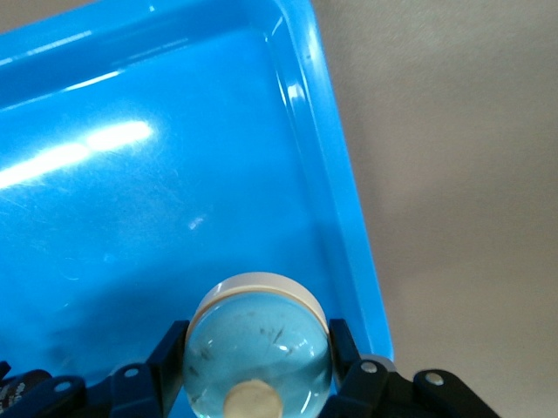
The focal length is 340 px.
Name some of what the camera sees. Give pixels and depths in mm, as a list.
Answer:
- pale blue bell (258, 352): 114 mm

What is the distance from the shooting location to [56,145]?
20.3cm

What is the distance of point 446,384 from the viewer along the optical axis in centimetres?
10.0

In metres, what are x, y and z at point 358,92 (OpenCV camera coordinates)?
(0.045, -0.069, 0.196)

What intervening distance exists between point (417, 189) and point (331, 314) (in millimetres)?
100

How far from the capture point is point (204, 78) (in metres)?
0.190

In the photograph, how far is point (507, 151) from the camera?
0.204 metres

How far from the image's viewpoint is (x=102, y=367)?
0.246 meters

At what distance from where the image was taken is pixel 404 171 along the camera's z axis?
0.682 feet

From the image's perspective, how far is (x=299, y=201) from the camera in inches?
8.20

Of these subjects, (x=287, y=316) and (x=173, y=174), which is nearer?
(x=287, y=316)

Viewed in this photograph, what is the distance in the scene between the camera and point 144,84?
0.192 m

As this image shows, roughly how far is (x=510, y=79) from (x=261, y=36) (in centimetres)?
14.5

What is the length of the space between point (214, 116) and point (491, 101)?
163 millimetres

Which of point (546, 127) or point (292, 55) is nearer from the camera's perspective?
point (292, 55)

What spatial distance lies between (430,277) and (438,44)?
145 mm

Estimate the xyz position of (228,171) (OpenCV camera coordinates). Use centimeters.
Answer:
(-3.1, -2.4, 20.4)
